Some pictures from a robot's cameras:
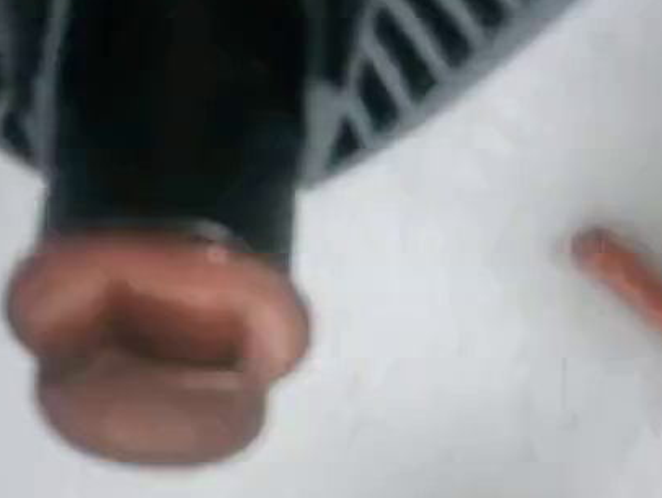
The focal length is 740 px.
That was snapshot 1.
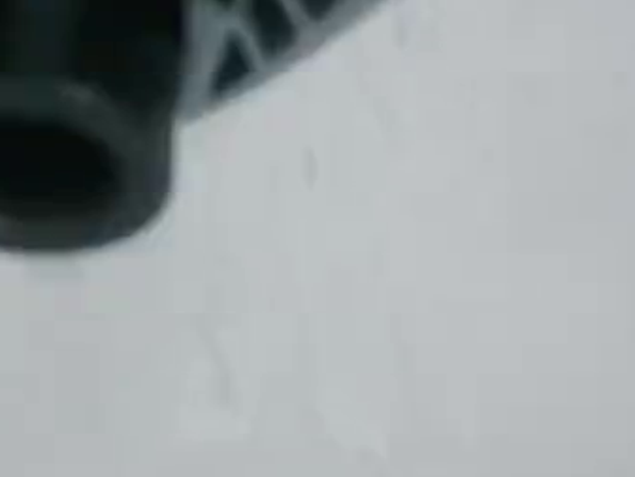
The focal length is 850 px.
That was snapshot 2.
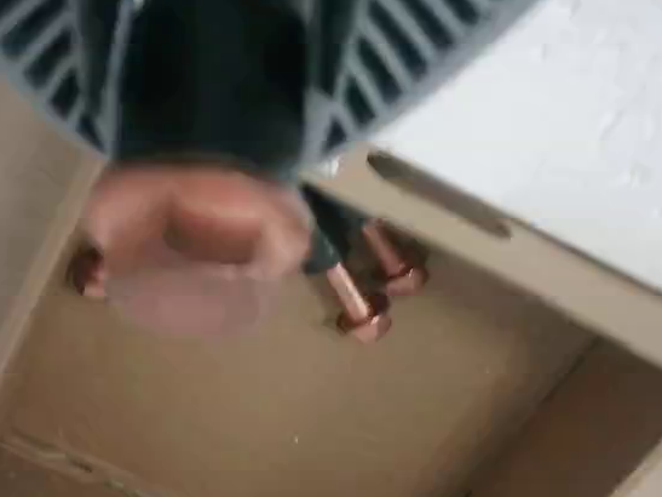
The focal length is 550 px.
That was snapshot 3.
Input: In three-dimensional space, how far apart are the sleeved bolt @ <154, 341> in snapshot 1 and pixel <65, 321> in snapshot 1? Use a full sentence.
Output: The segment joining the sleeved bolt @ <154, 341> in snapshot 1 and pixel <65, 321> in snapshot 1 has a length of 12 millimeters.
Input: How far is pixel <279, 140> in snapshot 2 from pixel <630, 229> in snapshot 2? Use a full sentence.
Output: The vector from pixel <279, 140> in snapshot 2 to pixel <630, 229> in snapshot 2 has a length of 73 millimeters.
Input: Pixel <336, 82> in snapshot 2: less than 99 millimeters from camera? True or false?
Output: false
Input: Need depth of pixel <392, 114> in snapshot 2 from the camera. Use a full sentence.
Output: Looking through the camera, pixel <392, 114> in snapshot 2 is about 159 millimeters away.
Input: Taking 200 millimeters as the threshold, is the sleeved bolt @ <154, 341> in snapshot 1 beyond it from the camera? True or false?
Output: false
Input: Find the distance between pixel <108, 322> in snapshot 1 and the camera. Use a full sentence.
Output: The distance from the camera to pixel <108, 322> in snapshot 1 is 95 millimeters.
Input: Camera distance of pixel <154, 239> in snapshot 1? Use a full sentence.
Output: Pixel <154, 239> in snapshot 1 appears at a camera distance of 91 millimeters.
